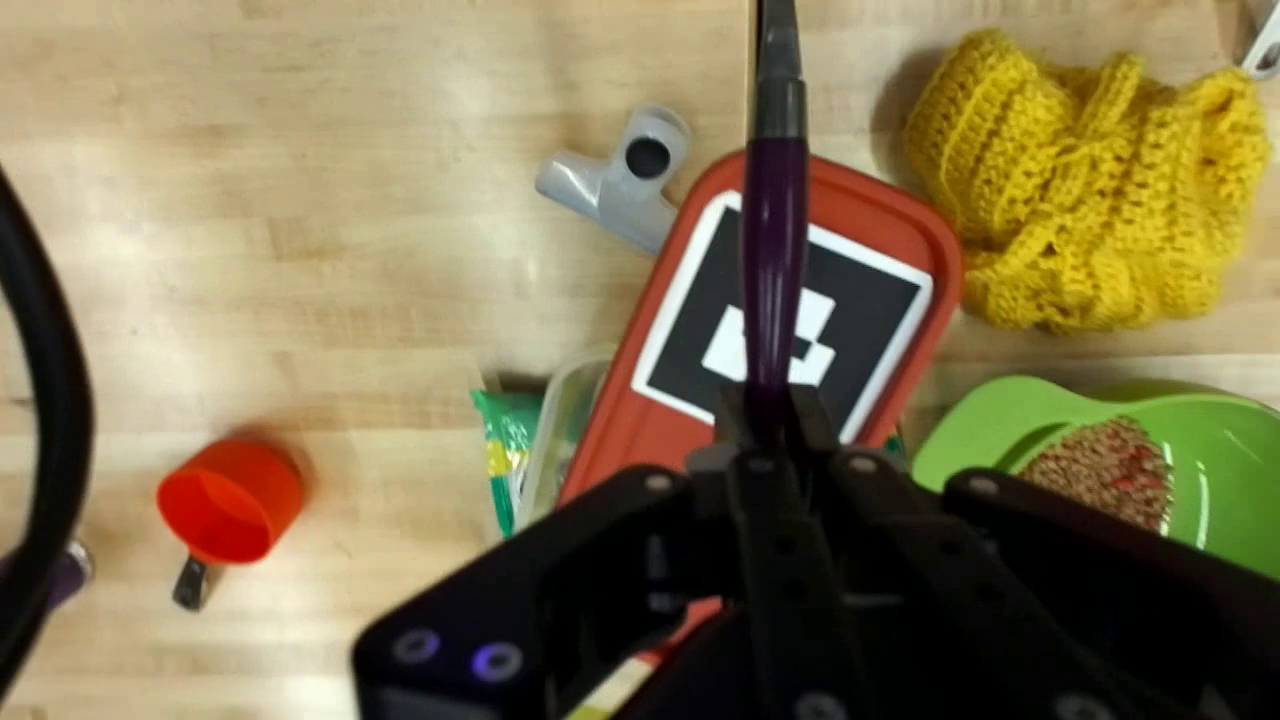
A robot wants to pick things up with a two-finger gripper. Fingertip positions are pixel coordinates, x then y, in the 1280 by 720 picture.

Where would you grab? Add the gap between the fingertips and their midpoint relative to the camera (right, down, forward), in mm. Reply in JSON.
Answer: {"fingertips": [[182, 445], [293, 550]], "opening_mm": 90, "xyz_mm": [-243, 84, 444]}

